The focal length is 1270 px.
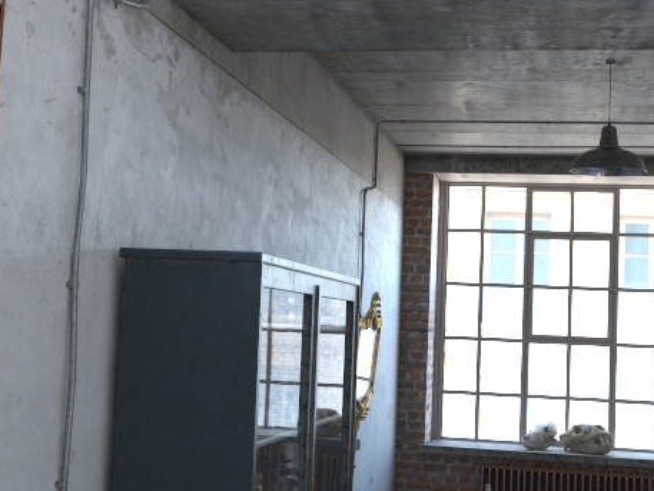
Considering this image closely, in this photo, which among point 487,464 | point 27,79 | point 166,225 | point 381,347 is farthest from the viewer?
point 487,464

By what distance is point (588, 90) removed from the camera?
973 cm

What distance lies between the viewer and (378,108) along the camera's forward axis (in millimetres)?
10826

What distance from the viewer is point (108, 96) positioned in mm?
4805

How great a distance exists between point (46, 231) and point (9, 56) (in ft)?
2.10

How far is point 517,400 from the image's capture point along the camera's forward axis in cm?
1409

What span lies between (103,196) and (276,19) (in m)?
1.47

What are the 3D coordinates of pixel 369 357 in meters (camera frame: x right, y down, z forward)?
(0.37, 0.96, 11.03)

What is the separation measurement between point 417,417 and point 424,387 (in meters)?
0.33

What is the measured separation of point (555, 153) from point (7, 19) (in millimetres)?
9845

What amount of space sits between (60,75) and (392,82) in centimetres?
554

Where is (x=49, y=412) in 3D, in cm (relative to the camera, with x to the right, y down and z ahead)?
(-96, 58, 435)

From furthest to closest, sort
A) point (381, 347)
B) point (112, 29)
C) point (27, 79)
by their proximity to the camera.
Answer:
1. point (381, 347)
2. point (112, 29)
3. point (27, 79)

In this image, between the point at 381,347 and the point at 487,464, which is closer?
the point at 381,347

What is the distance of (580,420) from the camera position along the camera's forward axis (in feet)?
45.8

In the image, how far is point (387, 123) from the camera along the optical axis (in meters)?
11.6

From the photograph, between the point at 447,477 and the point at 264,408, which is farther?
the point at 447,477

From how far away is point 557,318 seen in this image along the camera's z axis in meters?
14.1

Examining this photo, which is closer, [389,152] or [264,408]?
[264,408]

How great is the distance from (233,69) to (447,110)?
14.8 feet

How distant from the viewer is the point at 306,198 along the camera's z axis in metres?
8.56

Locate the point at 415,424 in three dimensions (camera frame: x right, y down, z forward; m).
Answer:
(0.93, 1.89, 13.49)

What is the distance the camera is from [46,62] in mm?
4223
